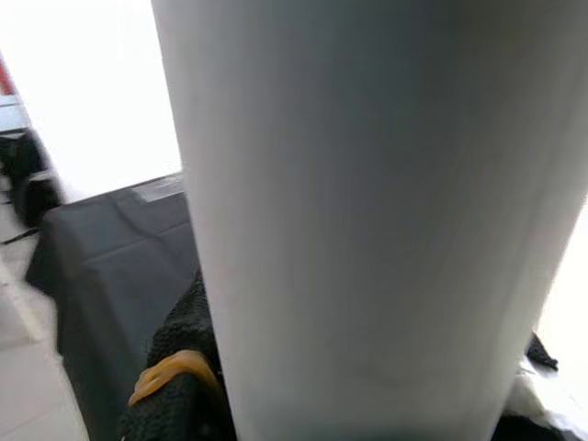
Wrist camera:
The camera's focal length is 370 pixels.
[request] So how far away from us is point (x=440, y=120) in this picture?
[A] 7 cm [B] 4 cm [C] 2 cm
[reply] B
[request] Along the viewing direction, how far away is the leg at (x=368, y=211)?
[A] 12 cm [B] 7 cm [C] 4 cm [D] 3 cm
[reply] C
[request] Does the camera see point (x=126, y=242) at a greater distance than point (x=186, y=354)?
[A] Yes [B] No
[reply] A
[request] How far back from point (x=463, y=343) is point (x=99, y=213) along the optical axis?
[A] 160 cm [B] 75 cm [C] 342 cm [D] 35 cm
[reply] D
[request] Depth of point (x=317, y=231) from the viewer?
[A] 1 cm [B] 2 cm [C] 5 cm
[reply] C
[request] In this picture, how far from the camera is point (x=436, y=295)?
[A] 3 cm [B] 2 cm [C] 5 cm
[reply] C
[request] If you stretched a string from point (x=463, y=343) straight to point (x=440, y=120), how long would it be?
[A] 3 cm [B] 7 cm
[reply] A
